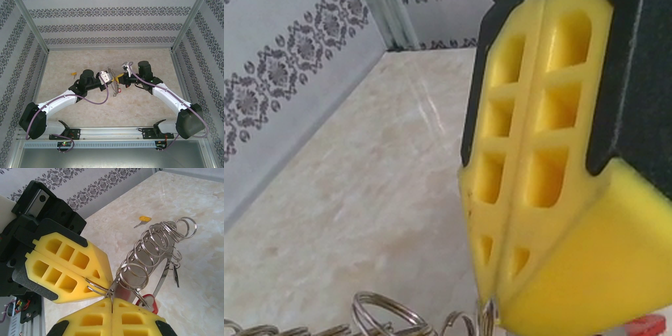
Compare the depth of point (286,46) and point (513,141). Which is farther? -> Point (286,46)
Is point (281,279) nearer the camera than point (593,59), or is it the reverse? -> Point (593,59)
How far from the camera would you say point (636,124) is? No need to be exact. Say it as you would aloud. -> Seventy-two millimetres
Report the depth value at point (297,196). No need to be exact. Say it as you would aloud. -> Five hundred seventy-six millimetres
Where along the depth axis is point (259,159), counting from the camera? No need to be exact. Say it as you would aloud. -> Six hundred fifty millimetres
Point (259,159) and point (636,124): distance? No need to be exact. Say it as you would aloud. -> Six hundred thirty-three millimetres
